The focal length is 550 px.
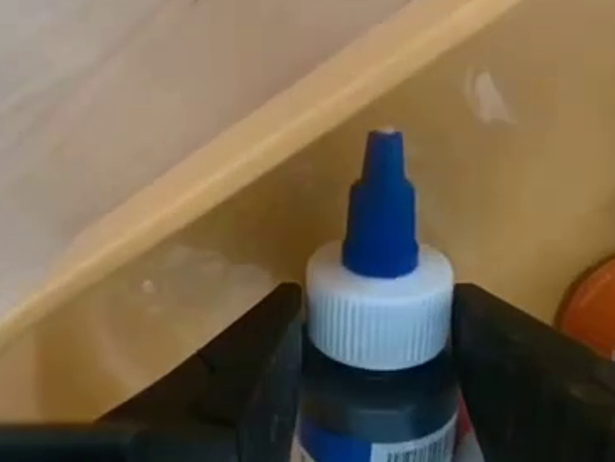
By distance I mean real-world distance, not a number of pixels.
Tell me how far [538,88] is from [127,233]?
89 millimetres

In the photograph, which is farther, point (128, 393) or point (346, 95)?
point (128, 393)

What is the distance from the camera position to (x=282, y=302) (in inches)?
3.58

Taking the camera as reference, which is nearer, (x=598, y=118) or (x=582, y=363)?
(x=582, y=363)

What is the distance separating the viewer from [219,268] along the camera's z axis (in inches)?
4.70

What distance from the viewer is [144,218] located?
108mm

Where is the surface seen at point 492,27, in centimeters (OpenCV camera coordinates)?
(3.7, -4.0, 10.7)

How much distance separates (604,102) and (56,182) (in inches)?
4.57

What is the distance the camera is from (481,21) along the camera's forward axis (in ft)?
0.348

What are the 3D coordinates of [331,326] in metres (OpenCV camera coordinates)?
(0.004, 0.016, 0.092)

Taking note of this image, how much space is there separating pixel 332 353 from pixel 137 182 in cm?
5.2

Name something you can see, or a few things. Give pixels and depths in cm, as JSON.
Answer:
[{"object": "blue-capped bottle", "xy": [378, 277], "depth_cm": 9.3}]

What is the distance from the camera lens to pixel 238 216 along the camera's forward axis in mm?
115

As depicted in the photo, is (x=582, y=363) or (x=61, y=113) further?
(x=61, y=113)

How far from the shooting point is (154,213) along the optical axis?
10.7 cm

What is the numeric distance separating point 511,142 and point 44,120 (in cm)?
9.5

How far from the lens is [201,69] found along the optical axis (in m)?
0.104

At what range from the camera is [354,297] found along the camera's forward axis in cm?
9.0
